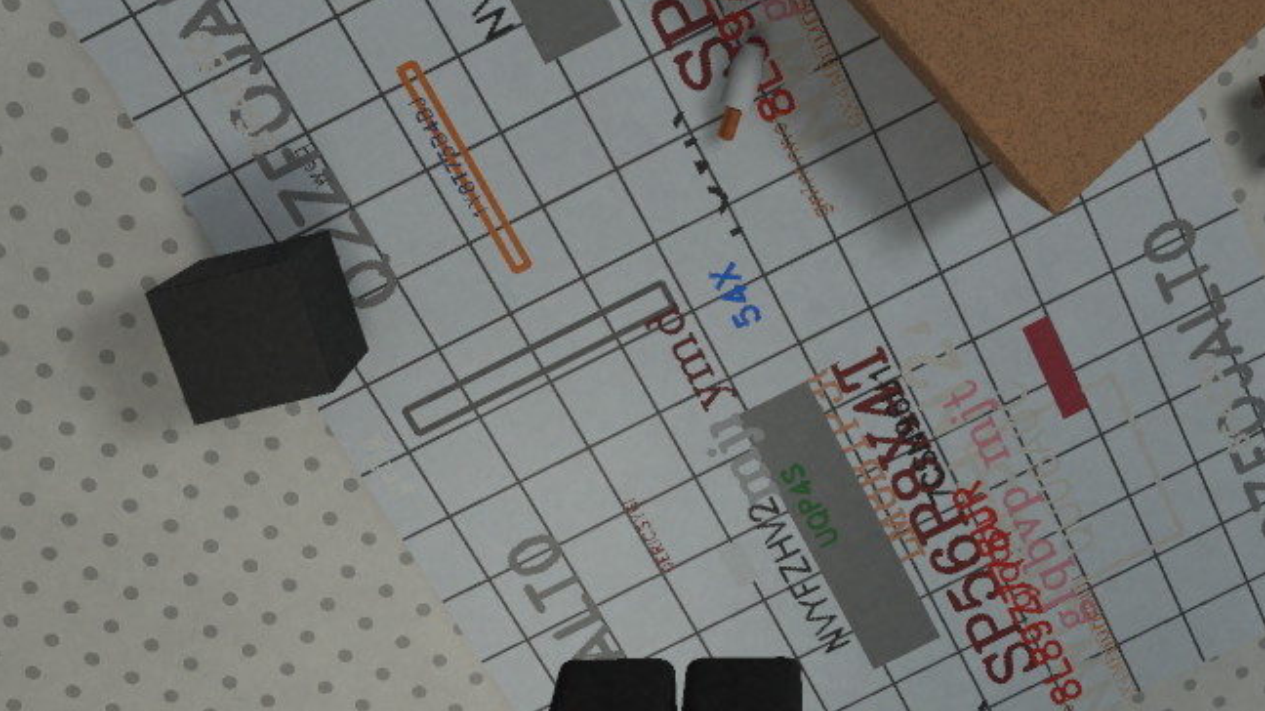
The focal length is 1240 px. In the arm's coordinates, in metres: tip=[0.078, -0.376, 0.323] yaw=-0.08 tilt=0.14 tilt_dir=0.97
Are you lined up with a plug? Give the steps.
Plug: pixel (740, 88)
Going straight down, the gripper lands at: (691, 175)
Error right in the image ≈ 0.016 m
Error up in the image ≈ 0.029 m
Image right, in the arm's axes = (cos(yaw), sin(yaw)) = (cos(-0.08), sin(-0.08)) = (0.997, -0.080)
Image up, in the arm's axes = (-sin(yaw), cos(yaw)) = (0.080, 0.997)
Move = error right × image right + error up × image up = 0.016 × (0.997, -0.080) + 0.029 × (0.080, 0.997) = (0.018, 0.028) m
New position = tip + move = (0.078, -0.376) + (0.018, 0.028) = (0.096, -0.348) m
Distance to move = √(0.018² + 0.028²) = 0.033 m
Lined up (within 0.02 m)? 0.033 ≥ 0.02, so no
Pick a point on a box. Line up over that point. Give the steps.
Box: pixel (1074, 8)
Going straight down, the gripper lands at: (691, 175)
Error right in the image ≈ 0.110 m
Error up in the image ≈ 0.056 m
Image right, in the arm's axes = (cos(yaw), sin(yaw)) = (cos(-0.08), sin(-0.08)) = (0.997, -0.080)
Image up, in the arm's axes = (-sin(yaw), cos(yaw)) = (0.080, 0.997)
Move = error right × image right + error up × image up = 0.110 × (0.997, -0.080) + 0.056 × (0.080, 0.997) = (0.114, 0.047) m
New position = tip + move = (0.078, -0.376) + (0.114, 0.047) = (0.192, -0.329) m
Distance to move = √(0.114² + 0.047²) = 0.123 m
Lined up already (within 0.02 m)? 0.123 ≥ 0.02, so no
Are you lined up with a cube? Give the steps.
Cube: pixel (258, 327)
Going straight down, the gripper lands at: (691, 175)
Error right in the image ≈ -0.128 m
Error up in the image ≈ -0.035 m
Image right, in the arm's axes = (cos(yaw), sin(yaw)) = (cos(-0.08), sin(-0.08)) = (0.997, -0.080)
Image up, in the arm's axes = (-sin(yaw), cos(yaw)) = (0.080, 0.997)
Move = error right × image right + error up × image up = -0.128 × (0.997, -0.080) + (-0.035) × (0.080, 0.997) = (-0.130, -0.025) m
New position = tip + move = (0.078, -0.376) + (-0.130, -0.025) = (-0.052, -0.401) m
Distance to move = √((-0.130)² + (-0.025)²) = 0.132 m
Lined up (within 0.02 m)? 0.132 ≥ 0.02, so no
